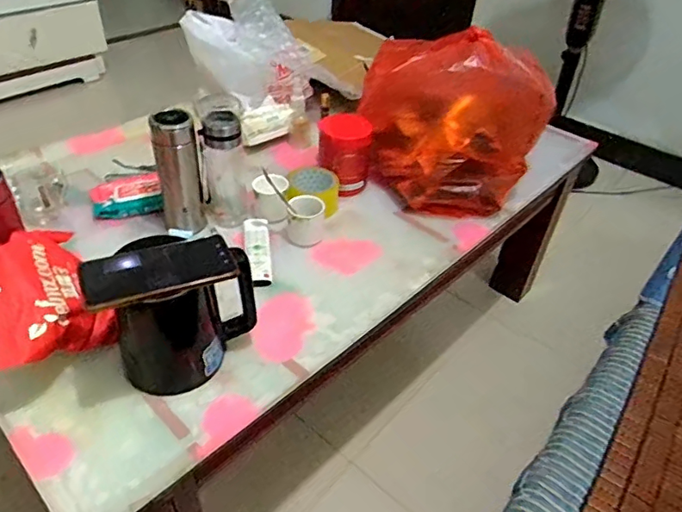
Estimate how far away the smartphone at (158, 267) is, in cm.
59.8
